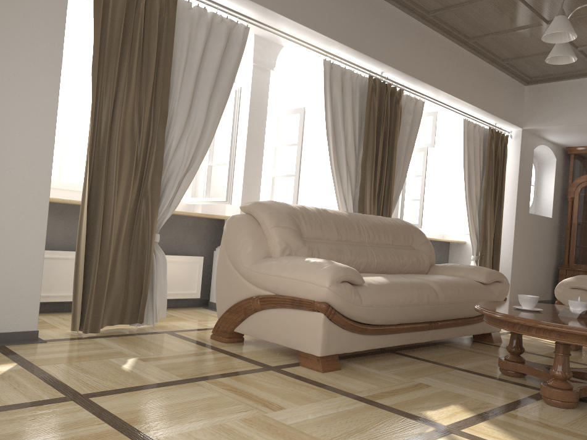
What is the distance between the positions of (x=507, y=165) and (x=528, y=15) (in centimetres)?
245

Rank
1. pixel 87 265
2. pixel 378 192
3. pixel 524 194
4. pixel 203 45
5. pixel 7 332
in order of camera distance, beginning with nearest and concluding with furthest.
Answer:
pixel 7 332, pixel 87 265, pixel 203 45, pixel 378 192, pixel 524 194

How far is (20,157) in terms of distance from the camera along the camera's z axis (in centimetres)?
284

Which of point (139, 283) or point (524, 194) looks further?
point (524, 194)

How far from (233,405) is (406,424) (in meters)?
0.67

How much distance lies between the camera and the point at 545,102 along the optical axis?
6864 millimetres

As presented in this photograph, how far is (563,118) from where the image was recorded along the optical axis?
669 centimetres

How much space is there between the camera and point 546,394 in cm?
250

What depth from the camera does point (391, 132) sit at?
5266 millimetres

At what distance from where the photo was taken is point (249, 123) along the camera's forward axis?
4.58 metres

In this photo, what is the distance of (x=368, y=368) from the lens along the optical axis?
2958mm

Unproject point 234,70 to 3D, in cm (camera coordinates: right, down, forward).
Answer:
(-43, -109, 399)

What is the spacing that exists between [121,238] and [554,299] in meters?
6.87

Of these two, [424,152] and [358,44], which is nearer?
[358,44]

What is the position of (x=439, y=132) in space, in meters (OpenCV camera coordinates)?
(2.01, -1.21, 7.54)

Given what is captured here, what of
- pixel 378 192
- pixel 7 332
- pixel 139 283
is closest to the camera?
pixel 7 332

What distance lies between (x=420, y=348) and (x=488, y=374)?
67 centimetres

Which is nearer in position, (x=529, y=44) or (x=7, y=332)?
(x=7, y=332)

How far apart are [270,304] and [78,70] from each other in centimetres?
236

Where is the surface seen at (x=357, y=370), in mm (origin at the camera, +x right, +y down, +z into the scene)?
(339, 795, 2881)

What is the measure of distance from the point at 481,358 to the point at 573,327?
1.22 metres

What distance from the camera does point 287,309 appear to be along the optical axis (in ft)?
9.71

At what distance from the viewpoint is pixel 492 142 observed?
6.67m
